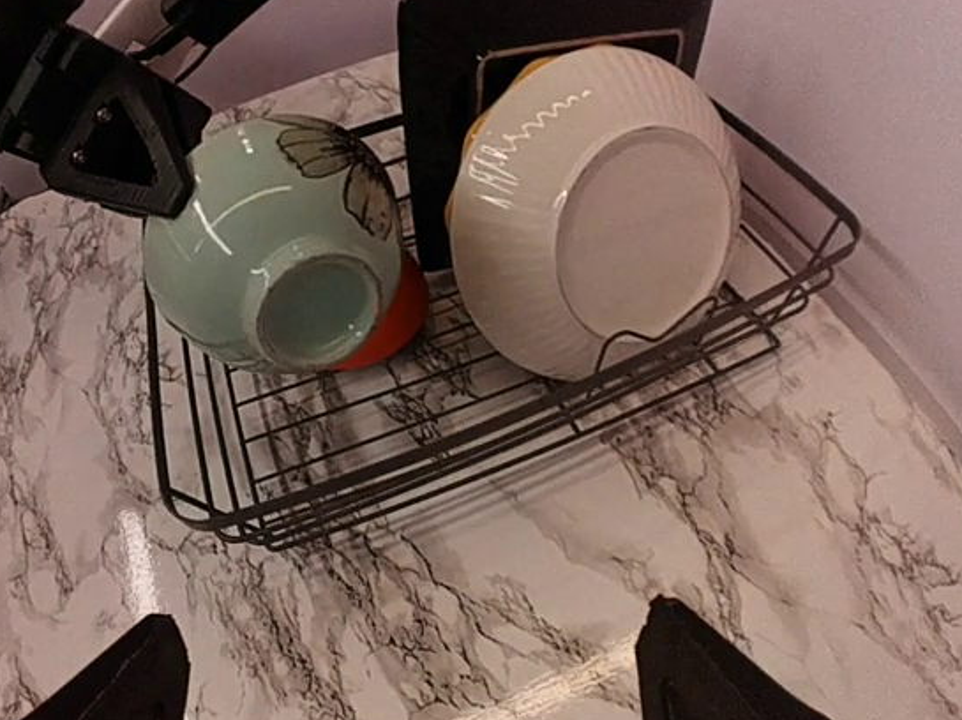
Comparing the pale green bowl at pixel [276, 267] with the orange bowl at pixel [405, 327], the nearer to the camera is the pale green bowl.
A grasp on the pale green bowl at pixel [276, 267] requires a jaw opening of about 0.085 m.
The depth of the dish rack at pixel [276, 461] is 0.384 m.
Taking depth into account, the dish rack at pixel [276, 461] and the white bowl at pixel [597, 214] are 0.247 m apart.
